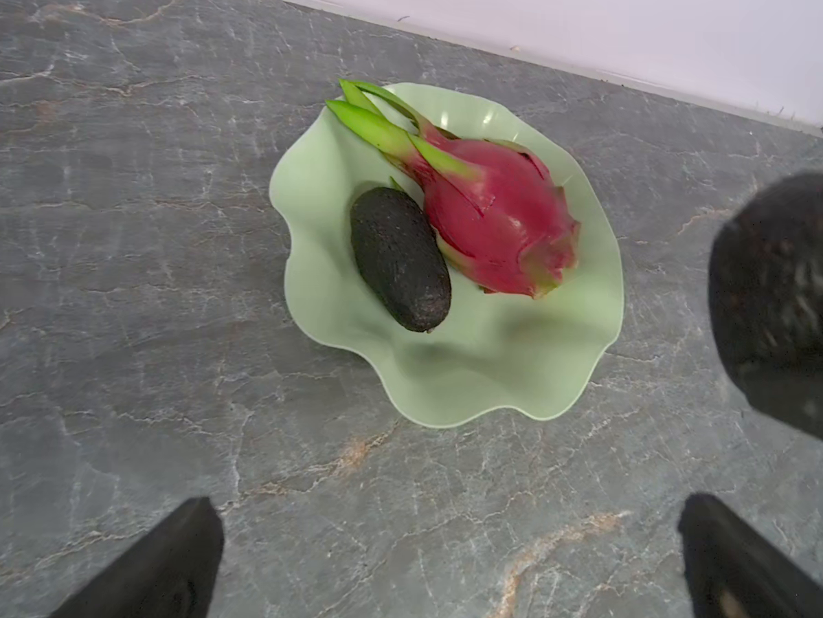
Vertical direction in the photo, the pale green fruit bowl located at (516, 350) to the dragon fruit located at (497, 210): up.
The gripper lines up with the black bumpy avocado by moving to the left.
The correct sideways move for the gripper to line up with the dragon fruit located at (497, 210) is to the right.
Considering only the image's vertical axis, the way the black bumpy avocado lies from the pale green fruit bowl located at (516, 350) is up.
